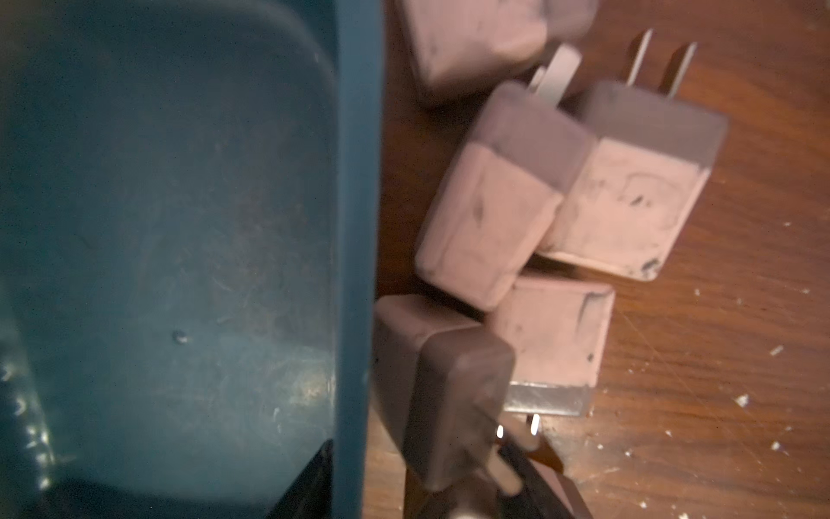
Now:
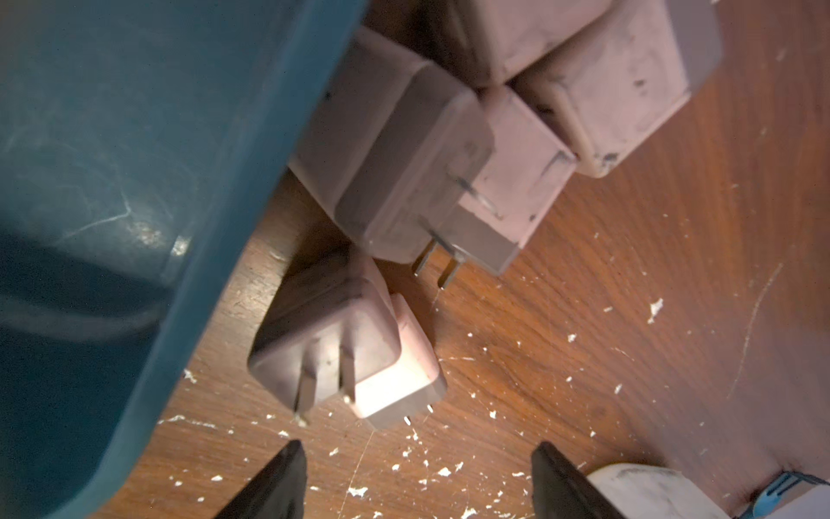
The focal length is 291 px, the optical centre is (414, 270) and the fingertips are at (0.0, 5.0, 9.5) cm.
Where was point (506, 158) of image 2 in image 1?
[536, 326]
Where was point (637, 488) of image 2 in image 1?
out of view
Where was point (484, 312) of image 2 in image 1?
[604, 420]
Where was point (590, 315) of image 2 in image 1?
[753, 368]
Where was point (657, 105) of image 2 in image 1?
[673, 200]
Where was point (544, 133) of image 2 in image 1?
[561, 290]
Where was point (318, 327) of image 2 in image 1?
out of view
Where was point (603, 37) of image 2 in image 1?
[572, 200]
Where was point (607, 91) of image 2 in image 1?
[606, 226]
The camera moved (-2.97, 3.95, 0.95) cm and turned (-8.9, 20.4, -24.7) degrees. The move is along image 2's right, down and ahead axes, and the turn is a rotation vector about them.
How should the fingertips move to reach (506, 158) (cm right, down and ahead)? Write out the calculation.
Same point in image 1: (536, 326)
Lens distortion: small, but non-square pixels can throw off triangulation
Depth by eye ≈ 8.5 cm
Right of the camera ≈ 2.7 cm
Down from the camera ≈ -3.1 cm
From the fingertips = (right, down, depth) - fingertips = (2.7, -3.1, 8.5) - (0.0, 5.0, 9.5) = (2.7, -8.1, -1.0) cm
Between the fingers? no
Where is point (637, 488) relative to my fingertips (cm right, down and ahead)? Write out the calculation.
Same point in image 1: out of view, so can't triangulate
Depth by eye ≈ 23.2 cm
Right of the camera ≈ 17.9 cm
Down from the camera ≈ 16.3 cm
From the fingertips = (right, down, depth) - fingertips = (17.9, 16.3, 23.2) - (0.0, 5.0, 9.5) = (17.9, 11.3, 13.7) cm
Between the fingers? no
